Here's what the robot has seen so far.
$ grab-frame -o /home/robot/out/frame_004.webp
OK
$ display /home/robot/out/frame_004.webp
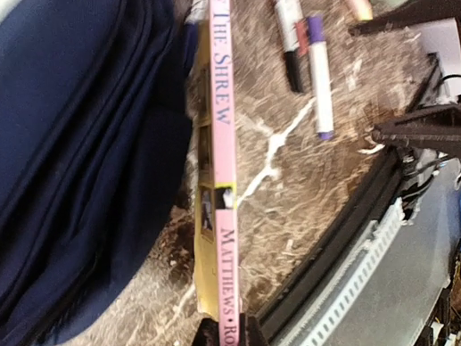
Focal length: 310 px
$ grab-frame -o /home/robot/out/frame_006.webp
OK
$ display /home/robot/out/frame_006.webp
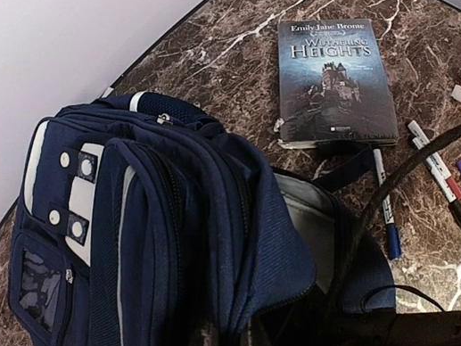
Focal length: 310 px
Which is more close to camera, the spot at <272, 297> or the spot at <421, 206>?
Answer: The spot at <272, 297>.
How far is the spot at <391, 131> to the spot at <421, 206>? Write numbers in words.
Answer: Ten centimetres.
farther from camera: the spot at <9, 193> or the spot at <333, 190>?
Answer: The spot at <9, 193>.
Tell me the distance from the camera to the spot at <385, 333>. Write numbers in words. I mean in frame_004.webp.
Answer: Forty-two centimetres.
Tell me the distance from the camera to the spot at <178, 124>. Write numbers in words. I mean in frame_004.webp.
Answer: Sixteen centimetres.
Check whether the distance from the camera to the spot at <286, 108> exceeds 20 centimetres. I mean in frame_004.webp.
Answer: Yes.
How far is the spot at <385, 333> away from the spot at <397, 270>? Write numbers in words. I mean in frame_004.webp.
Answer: Twelve centimetres.
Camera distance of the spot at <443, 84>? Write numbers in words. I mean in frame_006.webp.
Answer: Thirty-six centimetres.
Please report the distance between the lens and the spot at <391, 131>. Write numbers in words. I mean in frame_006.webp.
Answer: Thirty-four centimetres.
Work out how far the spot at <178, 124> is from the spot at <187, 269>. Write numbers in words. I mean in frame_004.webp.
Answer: Eleven centimetres.
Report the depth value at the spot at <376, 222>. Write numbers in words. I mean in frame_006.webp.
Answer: Thirty-two centimetres.
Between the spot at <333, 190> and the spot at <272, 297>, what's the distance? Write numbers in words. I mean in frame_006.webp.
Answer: Twenty-eight centimetres.
